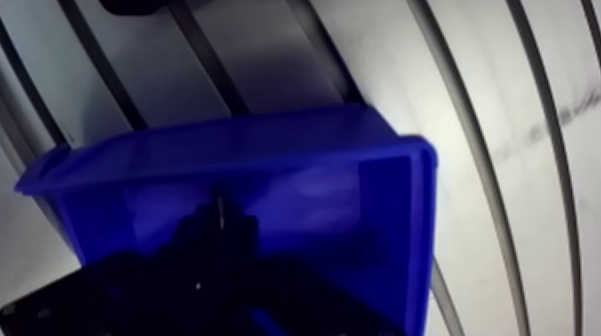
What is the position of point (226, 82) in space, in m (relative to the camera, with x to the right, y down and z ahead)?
(-0.036, -0.041, 0.180)

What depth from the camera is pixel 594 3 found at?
15.4cm

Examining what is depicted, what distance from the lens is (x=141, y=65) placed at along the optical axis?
17.4 centimetres

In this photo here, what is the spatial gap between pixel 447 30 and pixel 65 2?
7.75 inches

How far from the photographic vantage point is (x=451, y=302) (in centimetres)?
22.4

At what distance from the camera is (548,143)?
7.23 inches

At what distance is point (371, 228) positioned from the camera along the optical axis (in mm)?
188

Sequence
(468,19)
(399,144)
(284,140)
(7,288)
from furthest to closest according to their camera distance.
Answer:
(7,288), (468,19), (284,140), (399,144)

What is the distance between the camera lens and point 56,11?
0.162m

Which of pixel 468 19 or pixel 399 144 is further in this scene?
pixel 468 19

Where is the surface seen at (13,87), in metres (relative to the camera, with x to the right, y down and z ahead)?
(-0.169, -0.050, 0.177)

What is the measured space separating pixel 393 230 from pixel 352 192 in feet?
0.162

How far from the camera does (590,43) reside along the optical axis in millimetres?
163

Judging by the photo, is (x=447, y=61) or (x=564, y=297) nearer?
(x=447, y=61)

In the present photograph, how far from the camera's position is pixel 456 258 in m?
0.208

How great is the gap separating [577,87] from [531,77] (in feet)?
0.114

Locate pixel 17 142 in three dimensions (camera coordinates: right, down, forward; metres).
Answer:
(-0.169, -0.017, 0.183)

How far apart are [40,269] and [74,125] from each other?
4.10 inches

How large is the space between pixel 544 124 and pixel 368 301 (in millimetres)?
136

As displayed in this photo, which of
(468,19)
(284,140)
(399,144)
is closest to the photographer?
(399,144)

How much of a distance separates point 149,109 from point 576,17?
235mm

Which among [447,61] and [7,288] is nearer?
[447,61]

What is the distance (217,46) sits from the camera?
0.562 feet
